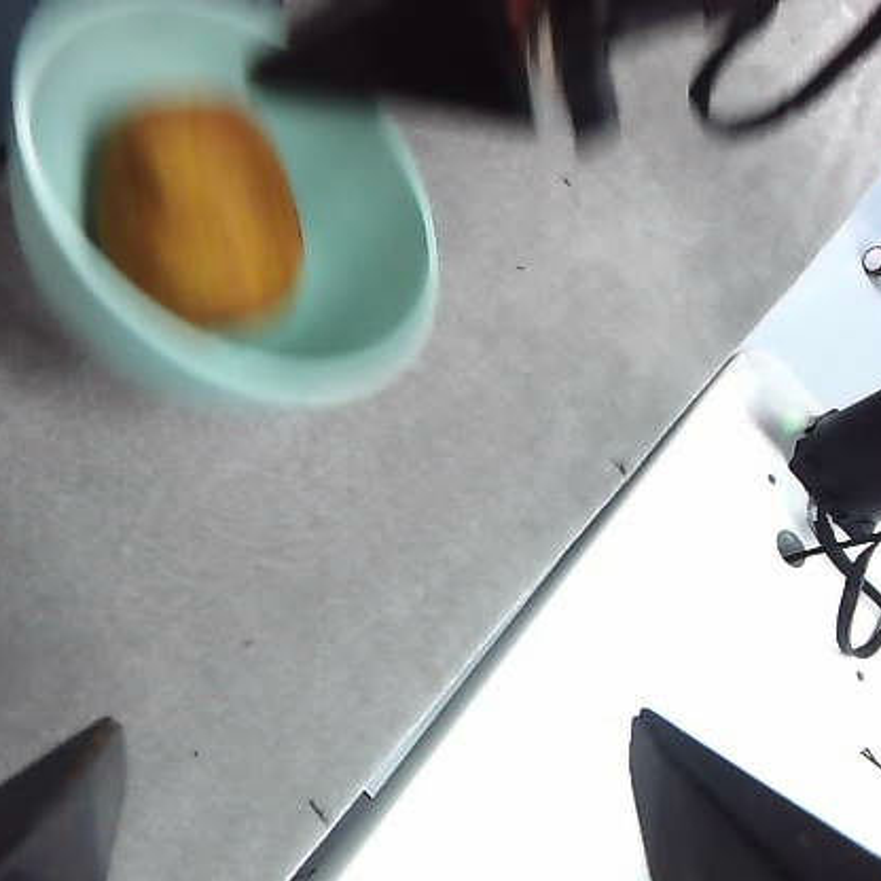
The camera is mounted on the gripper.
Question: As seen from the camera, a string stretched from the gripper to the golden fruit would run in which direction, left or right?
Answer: left

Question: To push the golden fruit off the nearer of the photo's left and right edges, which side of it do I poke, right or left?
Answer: right

